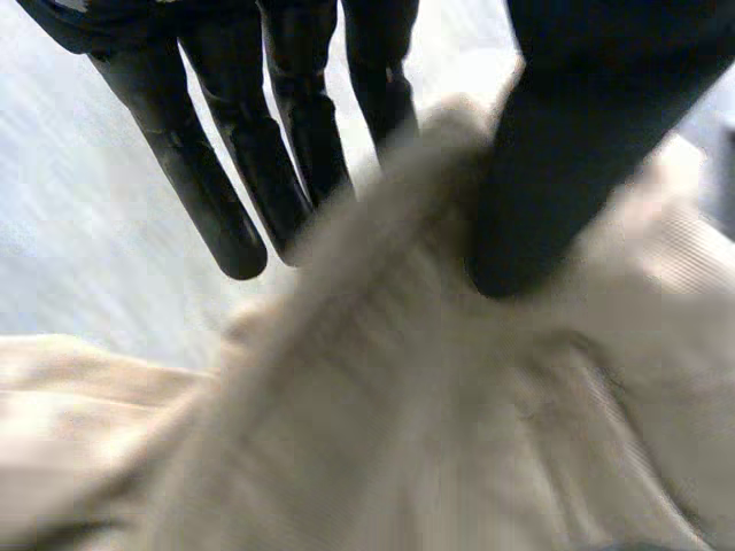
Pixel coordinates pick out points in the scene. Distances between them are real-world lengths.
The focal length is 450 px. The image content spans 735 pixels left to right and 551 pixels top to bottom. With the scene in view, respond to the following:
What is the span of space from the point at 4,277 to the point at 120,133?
0.726 ft

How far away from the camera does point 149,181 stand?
59.4 cm

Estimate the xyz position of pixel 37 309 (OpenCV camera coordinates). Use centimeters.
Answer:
(-40.3, 3.6, 54.3)

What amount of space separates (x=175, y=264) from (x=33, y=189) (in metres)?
0.180

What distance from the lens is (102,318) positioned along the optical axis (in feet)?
1.888

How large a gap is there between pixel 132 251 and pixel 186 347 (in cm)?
14.4

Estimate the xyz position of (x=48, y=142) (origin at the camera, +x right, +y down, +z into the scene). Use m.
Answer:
(-0.388, -0.166, 0.542)

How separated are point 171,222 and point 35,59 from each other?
238mm

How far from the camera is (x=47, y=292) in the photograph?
0.547 m

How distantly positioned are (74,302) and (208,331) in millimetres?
166

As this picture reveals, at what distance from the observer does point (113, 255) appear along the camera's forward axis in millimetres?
579

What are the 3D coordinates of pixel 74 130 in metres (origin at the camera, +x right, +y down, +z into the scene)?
(-0.365, -0.185, 0.553)

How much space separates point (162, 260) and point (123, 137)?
165 millimetres

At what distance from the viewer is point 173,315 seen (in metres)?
0.610

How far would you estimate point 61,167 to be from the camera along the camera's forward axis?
549mm

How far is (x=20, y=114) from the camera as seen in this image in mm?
527

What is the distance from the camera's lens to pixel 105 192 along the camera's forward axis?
572 mm

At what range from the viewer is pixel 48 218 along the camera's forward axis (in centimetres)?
54.5
